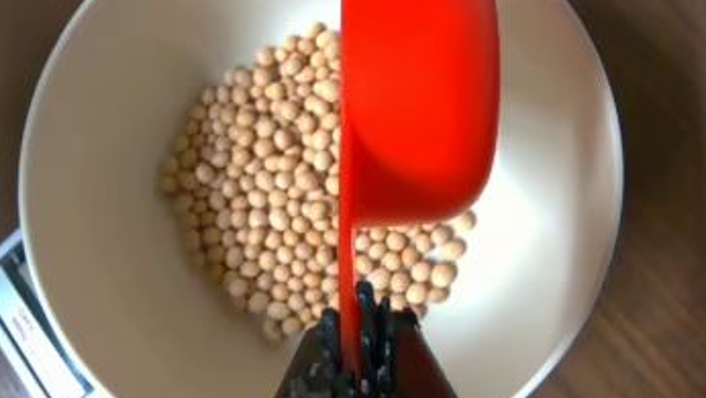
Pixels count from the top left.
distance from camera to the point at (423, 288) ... 0.232 m
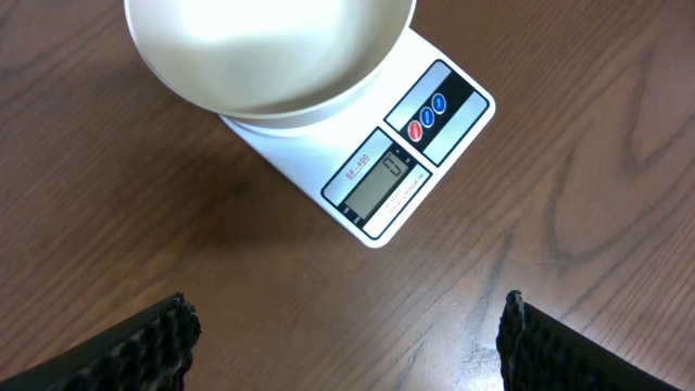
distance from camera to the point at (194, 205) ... 0.281 m
